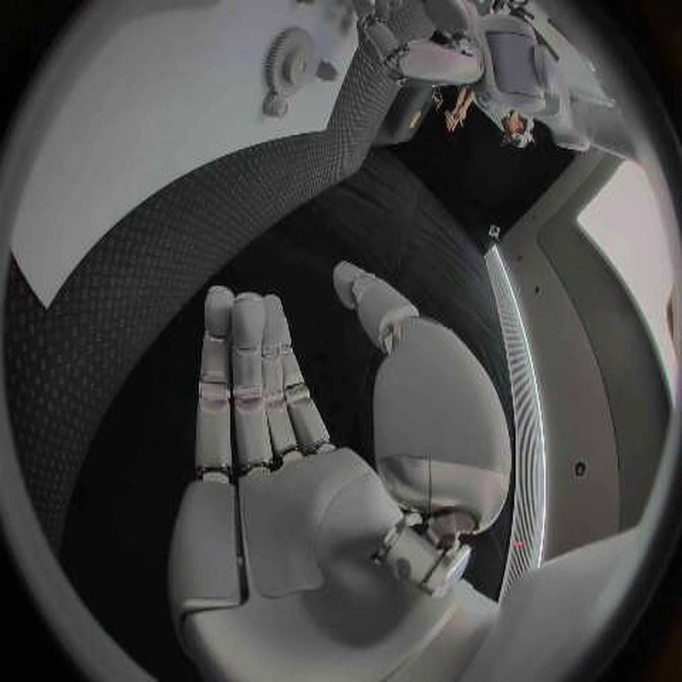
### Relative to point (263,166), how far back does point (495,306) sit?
approx. 1.490 meters

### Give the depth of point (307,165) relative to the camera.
approx. 0.297 meters

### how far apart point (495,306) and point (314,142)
approx. 2.315 meters

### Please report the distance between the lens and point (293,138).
approx. 0.211 meters

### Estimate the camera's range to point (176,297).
approx. 0.185 meters

